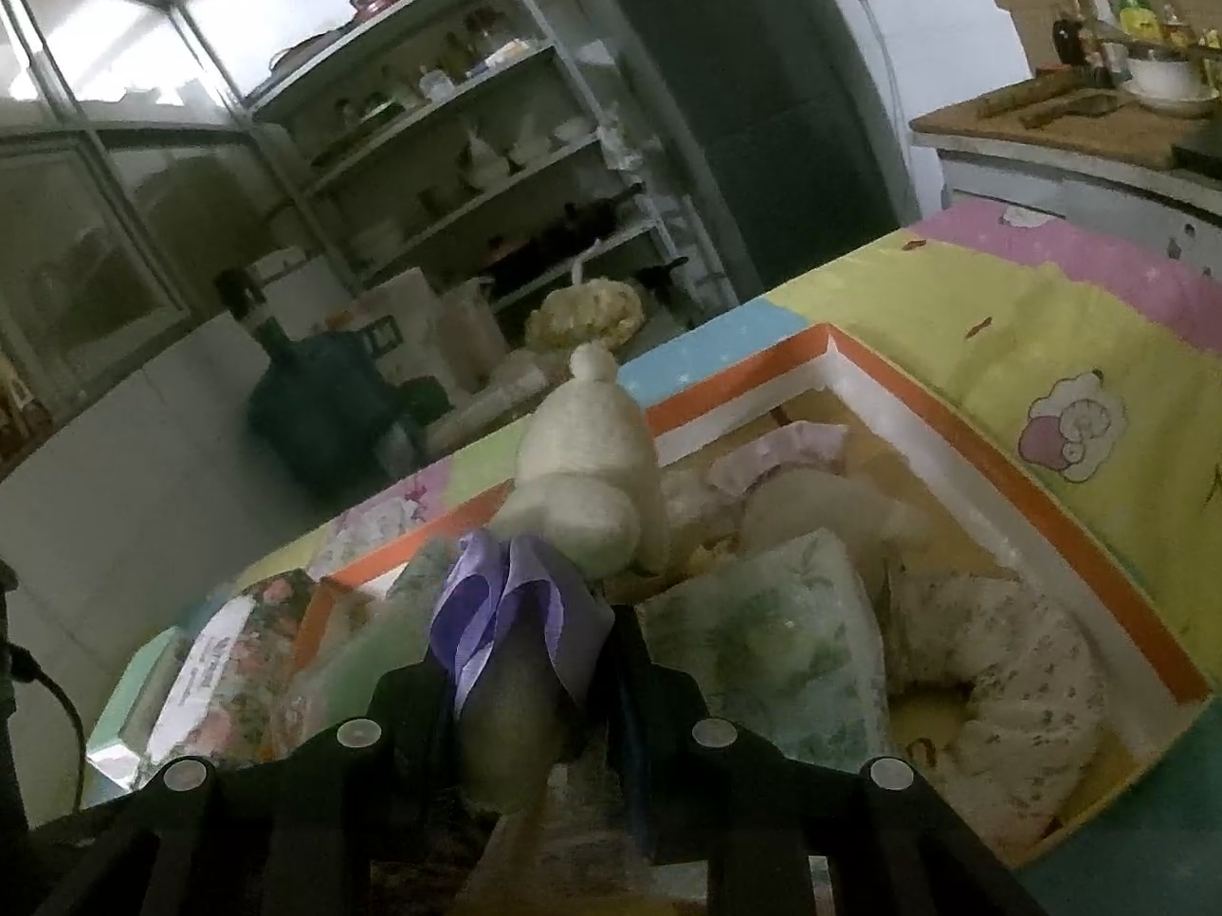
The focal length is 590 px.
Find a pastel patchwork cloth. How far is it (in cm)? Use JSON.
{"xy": [778, 640], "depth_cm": 10.9}
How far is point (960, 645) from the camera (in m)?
0.12
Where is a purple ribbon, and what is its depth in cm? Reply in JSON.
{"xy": [499, 580], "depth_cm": 9.7}
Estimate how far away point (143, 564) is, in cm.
64.8
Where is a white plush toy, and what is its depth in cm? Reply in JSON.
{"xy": [589, 465], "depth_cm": 12.5}
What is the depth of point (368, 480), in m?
1.06
